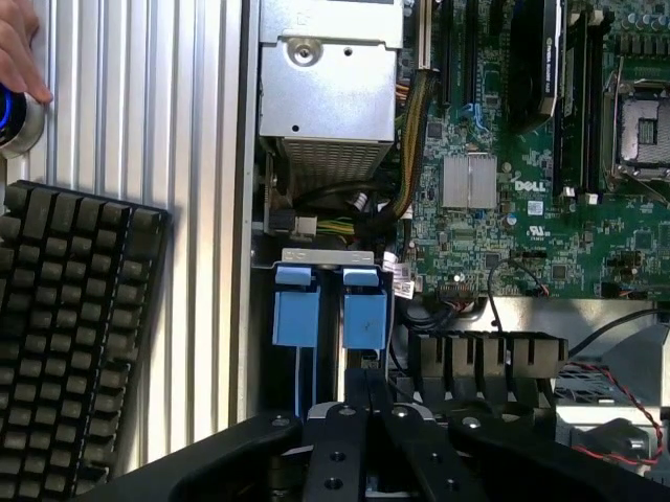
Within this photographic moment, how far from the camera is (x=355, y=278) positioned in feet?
0.645

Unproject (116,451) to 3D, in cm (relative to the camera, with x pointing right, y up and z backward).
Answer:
(-17.7, -15.9, -33.2)

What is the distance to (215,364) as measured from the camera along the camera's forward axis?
358 millimetres

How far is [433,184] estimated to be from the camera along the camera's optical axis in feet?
1.121

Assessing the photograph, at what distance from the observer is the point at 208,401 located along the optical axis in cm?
35.9

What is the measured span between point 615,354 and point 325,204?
24.9 centimetres

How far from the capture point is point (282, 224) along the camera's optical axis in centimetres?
21.5

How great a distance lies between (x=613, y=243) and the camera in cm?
34.9

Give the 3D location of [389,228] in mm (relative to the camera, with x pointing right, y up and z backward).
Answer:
(38, 18, -279)

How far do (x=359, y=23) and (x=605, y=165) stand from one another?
0.273m

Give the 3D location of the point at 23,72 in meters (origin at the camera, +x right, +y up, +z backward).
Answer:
(-0.250, 0.148, -0.328)

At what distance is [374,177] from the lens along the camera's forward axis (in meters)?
0.294

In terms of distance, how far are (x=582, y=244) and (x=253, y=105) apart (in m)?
0.300

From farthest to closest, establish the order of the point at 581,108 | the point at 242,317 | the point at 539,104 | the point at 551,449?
the point at 581,108, the point at 539,104, the point at 242,317, the point at 551,449

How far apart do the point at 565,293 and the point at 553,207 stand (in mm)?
74

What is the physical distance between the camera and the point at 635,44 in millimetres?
342

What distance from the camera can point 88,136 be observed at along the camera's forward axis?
35.1 cm

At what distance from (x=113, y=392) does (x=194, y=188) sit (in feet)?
0.581

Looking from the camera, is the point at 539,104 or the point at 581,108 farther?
the point at 581,108

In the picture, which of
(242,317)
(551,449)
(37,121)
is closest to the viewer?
(551,449)

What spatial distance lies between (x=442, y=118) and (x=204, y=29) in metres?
0.220

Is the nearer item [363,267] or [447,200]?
[363,267]
